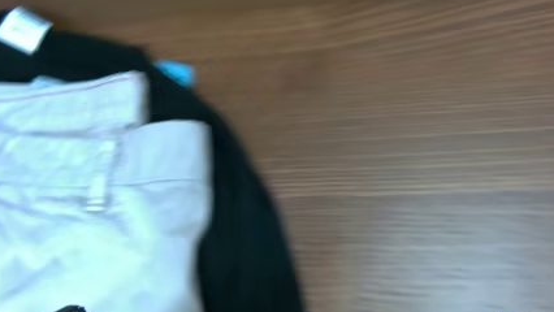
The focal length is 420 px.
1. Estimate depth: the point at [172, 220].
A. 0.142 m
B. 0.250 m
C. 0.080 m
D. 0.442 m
B.
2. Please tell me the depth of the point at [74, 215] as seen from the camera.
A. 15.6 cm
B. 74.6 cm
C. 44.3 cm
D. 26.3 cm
D.
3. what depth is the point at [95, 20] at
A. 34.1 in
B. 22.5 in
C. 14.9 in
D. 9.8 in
C.
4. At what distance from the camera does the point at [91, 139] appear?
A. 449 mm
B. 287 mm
B.
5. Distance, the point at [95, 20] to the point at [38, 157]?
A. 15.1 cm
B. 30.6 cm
A.
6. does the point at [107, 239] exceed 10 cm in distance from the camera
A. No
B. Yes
B.
